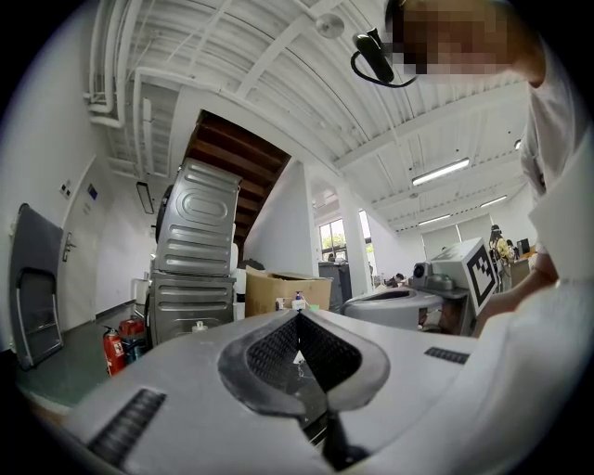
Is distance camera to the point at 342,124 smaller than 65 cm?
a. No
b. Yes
a. No
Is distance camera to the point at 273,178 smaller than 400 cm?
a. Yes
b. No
a. Yes
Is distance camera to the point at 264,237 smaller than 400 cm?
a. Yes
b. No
a. Yes
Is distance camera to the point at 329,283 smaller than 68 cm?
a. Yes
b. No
b. No
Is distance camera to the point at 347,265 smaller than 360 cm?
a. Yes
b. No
a. Yes
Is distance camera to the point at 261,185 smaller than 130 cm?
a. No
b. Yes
a. No
